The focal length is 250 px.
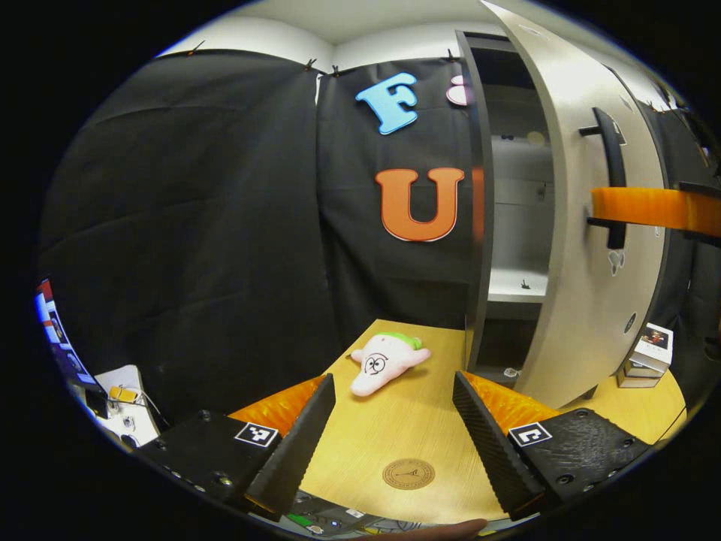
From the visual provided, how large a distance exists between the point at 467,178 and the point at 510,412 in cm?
83.4

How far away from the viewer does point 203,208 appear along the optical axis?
0.54m

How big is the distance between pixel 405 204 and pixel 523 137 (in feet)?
1.57

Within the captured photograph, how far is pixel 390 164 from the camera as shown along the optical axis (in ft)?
2.65

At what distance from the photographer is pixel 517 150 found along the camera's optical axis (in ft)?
1.51

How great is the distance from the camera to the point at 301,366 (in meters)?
0.86

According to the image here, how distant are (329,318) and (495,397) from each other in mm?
921

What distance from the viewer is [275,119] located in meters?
0.64

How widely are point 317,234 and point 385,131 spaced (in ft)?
1.73

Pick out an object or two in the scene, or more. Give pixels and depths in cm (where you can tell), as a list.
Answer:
- plush toy [387,363]: 47.7 cm
- tabletop [402,421]: 37.3 cm
- coaster [409,475]
- cabinet [514,218]: 51.8 cm

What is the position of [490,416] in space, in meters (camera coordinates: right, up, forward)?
(0.055, -0.076, 0.077)

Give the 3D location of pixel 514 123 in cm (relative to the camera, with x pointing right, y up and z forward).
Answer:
(39.2, 46.6, 43.6)

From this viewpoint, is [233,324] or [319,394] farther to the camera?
[233,324]

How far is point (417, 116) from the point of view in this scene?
2.377 ft

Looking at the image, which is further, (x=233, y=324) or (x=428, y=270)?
(x=428, y=270)

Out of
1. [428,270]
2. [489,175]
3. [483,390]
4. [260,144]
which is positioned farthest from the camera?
[428,270]

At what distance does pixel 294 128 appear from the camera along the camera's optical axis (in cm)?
70.9

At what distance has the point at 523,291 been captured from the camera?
0.994 feet
